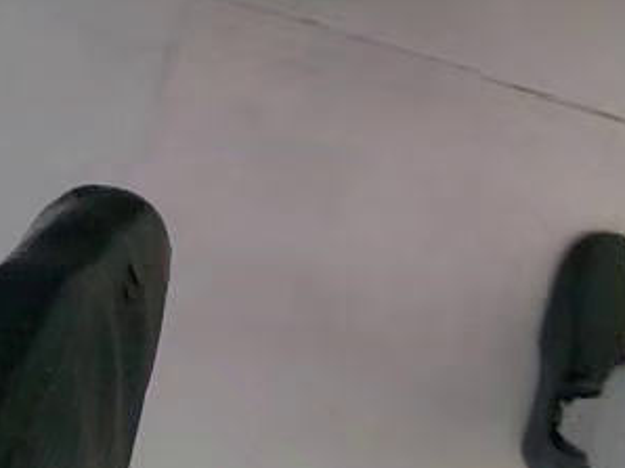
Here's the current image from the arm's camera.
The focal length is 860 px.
the surface at (118, 236) depth (cm): 8.6
depth at the surface at (202, 13) (cm): 65.3
depth at the surface at (384, 158) (cm): 64.0
the surface at (279, 294) camera distance (cm): 65.3
3D dist the surface at (384, 158) to the surface at (546, 160) (cm): 12.0
